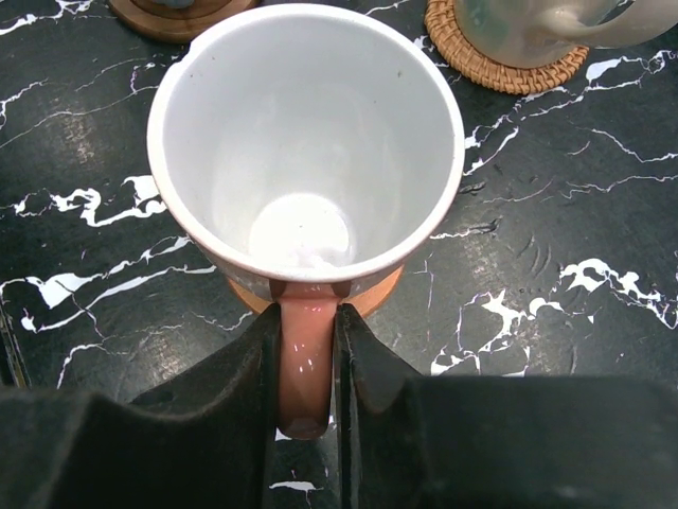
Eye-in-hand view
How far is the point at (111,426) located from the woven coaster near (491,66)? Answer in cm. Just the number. 26.5
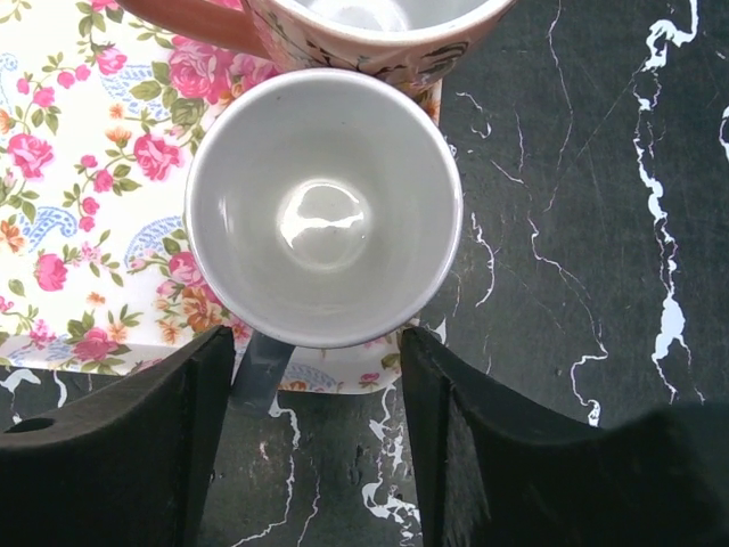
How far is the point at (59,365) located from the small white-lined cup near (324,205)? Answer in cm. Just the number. 12.6
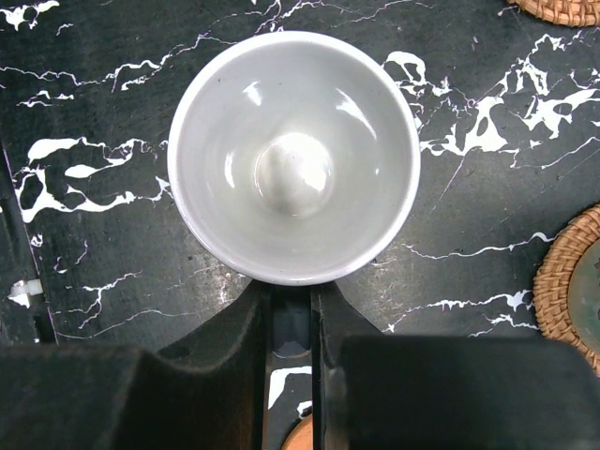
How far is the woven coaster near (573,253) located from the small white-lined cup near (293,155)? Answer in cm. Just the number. 16.2
